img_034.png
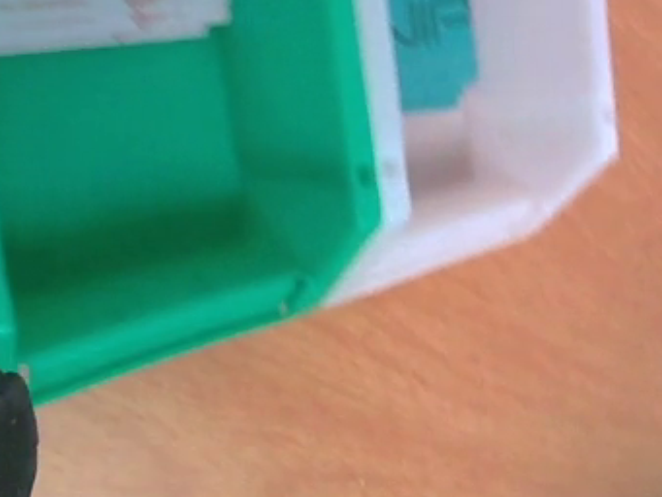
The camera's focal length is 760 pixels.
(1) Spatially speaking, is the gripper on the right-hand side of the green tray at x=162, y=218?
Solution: Yes.
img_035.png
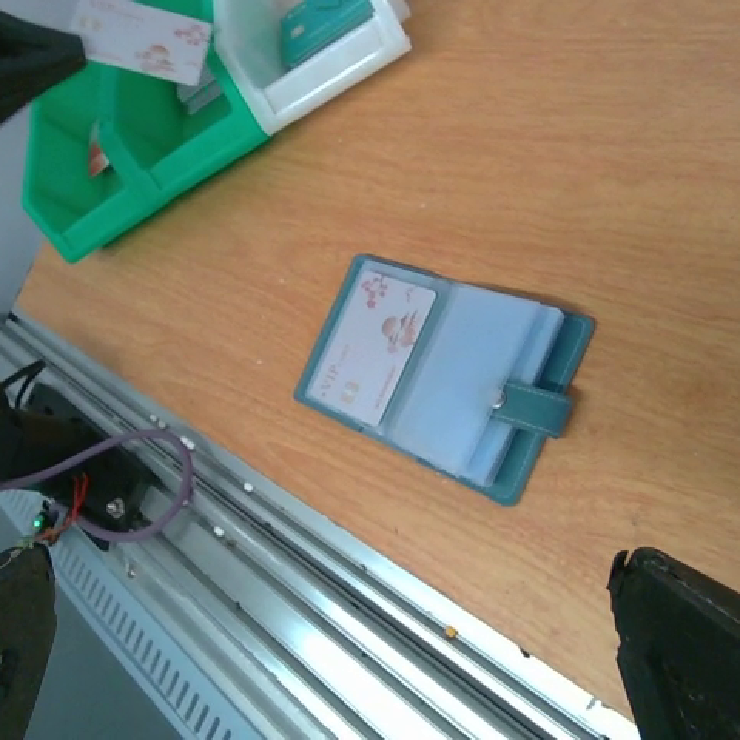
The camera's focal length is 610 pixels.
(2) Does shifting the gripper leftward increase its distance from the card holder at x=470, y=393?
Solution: Yes.
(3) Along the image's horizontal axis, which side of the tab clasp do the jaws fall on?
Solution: Left.
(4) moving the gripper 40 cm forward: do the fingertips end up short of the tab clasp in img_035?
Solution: No.
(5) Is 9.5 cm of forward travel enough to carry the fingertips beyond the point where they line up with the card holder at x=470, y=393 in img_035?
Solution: No.
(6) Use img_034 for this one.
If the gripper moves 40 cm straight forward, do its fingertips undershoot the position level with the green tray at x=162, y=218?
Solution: No.
